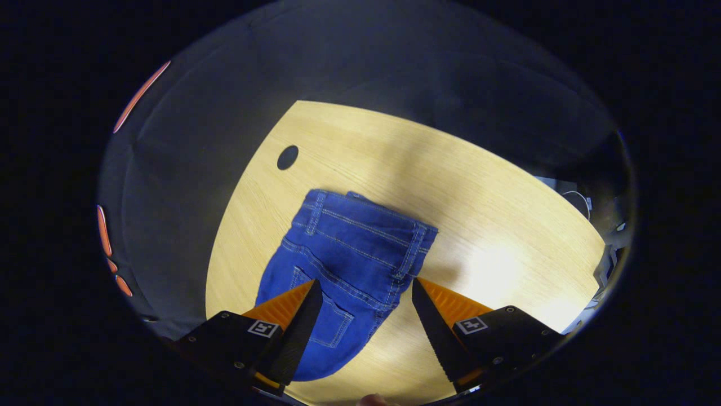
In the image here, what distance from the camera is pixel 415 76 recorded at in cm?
36.3

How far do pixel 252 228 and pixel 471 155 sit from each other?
0.40 metres

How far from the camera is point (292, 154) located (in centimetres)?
31.5

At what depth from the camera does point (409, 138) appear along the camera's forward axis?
0.23 metres

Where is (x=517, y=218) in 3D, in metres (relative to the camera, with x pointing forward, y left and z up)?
(0.147, -0.174, -0.014)

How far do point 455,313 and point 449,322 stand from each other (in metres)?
0.01

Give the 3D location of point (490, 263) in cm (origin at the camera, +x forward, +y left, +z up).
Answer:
(14.9, -13.8, -6.7)

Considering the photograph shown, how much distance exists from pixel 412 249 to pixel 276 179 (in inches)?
10.99

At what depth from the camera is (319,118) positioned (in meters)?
0.32

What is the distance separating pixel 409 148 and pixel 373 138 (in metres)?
0.06

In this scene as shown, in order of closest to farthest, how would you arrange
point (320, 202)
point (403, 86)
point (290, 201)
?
point (320, 202)
point (290, 201)
point (403, 86)

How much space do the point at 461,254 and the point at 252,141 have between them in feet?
1.57

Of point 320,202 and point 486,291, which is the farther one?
point 320,202

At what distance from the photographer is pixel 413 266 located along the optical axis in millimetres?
170

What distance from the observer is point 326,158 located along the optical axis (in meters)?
0.28

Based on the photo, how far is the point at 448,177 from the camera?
192 millimetres

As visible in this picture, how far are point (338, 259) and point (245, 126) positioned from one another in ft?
1.24

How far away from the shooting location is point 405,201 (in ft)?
0.68

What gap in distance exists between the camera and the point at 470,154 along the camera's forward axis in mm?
187

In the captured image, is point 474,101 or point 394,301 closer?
point 394,301

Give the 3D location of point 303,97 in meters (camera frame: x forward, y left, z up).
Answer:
(0.377, 0.156, 0.330)

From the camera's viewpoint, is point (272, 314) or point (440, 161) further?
point (440, 161)

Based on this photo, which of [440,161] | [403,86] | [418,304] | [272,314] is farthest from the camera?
[403,86]
